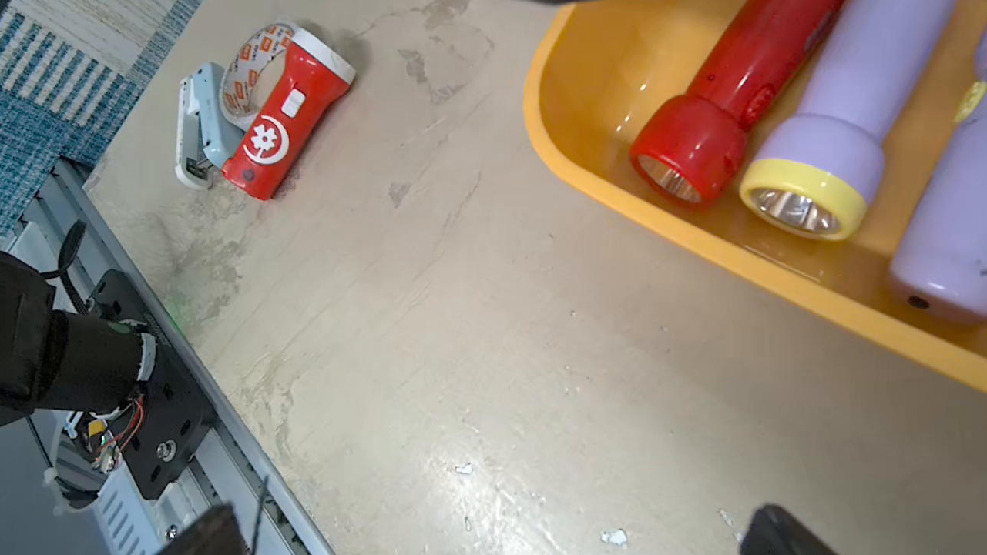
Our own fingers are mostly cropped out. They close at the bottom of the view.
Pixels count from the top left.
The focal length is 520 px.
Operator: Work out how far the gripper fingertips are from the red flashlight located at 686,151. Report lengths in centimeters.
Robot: 18.7cm
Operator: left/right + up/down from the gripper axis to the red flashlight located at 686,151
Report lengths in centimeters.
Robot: 8.4cm right, then 2.0cm up
